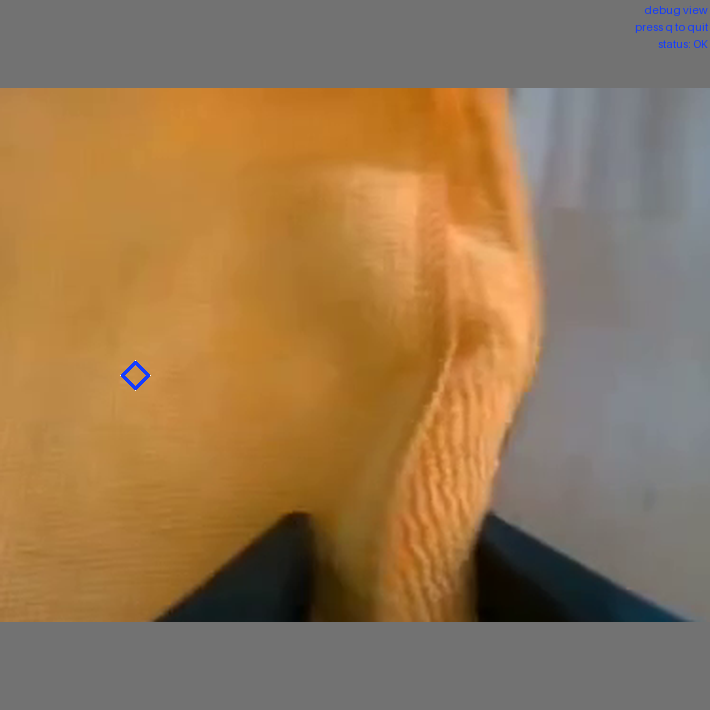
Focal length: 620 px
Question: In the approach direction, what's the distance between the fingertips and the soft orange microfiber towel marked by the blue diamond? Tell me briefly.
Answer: 2.0 cm along the approach axis.

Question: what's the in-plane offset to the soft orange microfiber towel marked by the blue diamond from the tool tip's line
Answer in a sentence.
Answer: That's 4.8 cm left and 2.4 cm up.

